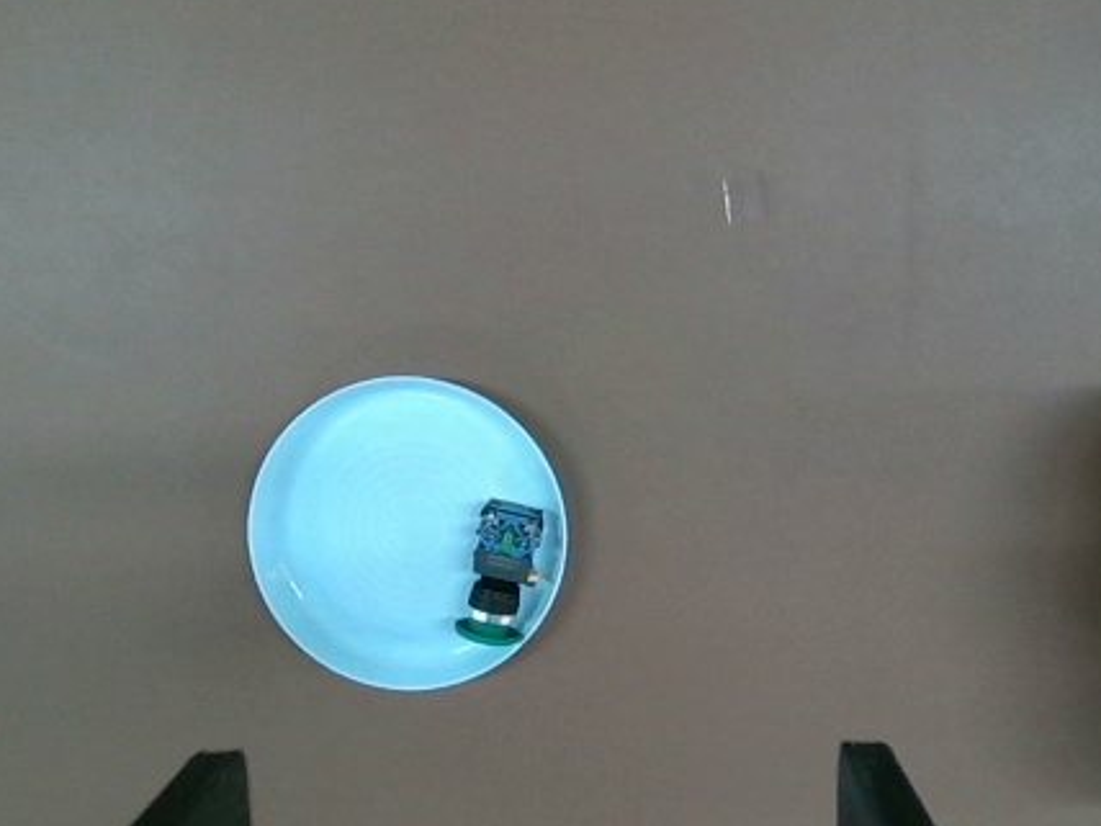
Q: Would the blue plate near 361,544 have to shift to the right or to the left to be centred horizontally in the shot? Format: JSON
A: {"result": "right"}
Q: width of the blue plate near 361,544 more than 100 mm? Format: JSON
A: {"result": true}
